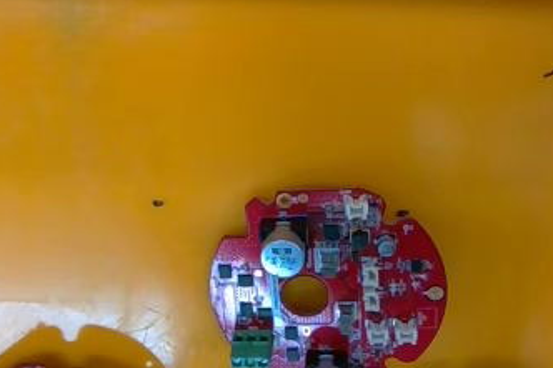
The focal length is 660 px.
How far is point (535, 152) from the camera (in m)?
0.249
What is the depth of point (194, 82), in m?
0.233
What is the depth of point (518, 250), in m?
0.264
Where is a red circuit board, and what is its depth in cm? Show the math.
Position in the image: (395, 292)
Endpoints: (210, 272), (445, 301)
Size in pixels = sqrt((445 - 210)**2 + (301 - 272)**2) = 237 px
Physical size ~ 9.1 cm
Depth = focal length * physical size / size in pixels = 660 * 9.1 / 237 = 25.3 cm
